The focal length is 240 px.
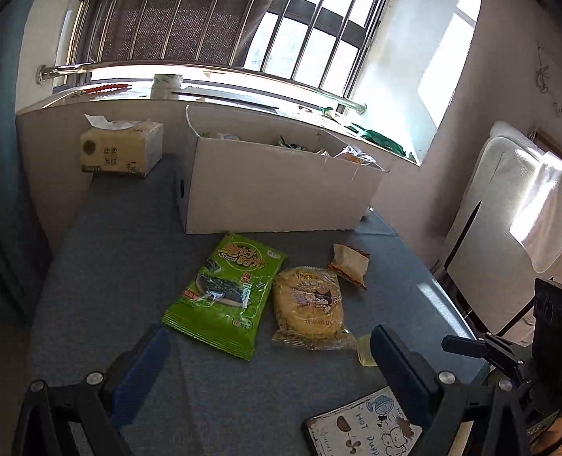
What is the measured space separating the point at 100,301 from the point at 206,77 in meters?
0.91

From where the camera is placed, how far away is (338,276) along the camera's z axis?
0.981 feet

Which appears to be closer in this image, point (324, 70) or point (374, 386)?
point (374, 386)

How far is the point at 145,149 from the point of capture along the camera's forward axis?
0.33m

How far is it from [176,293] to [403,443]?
0.25 meters

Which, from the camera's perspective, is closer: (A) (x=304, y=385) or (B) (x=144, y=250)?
(A) (x=304, y=385)

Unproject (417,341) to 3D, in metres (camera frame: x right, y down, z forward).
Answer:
(0.174, 0.136, 0.245)

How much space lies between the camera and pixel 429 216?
92.8 cm

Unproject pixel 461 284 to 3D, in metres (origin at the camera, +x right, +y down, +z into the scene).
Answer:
(0.714, 0.196, 0.742)

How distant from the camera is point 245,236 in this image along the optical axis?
308 millimetres

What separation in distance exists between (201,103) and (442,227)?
1.16 meters

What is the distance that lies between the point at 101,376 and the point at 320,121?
72.5cm

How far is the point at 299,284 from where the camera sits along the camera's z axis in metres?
0.24

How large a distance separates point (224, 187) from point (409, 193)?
0.76m

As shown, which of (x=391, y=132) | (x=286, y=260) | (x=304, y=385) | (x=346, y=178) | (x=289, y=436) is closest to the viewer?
(x=289, y=436)

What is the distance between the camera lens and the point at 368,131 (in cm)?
68.1

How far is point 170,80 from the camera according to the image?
22.62 inches

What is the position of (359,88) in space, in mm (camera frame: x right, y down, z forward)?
(381, -687, 1000)

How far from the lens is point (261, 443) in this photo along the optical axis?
0.12 meters

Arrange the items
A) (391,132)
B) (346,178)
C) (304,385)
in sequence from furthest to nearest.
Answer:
1. (391,132)
2. (346,178)
3. (304,385)

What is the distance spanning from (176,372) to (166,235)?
6.51 inches

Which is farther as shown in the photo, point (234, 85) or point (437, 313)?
point (234, 85)

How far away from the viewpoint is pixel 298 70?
2.724 ft
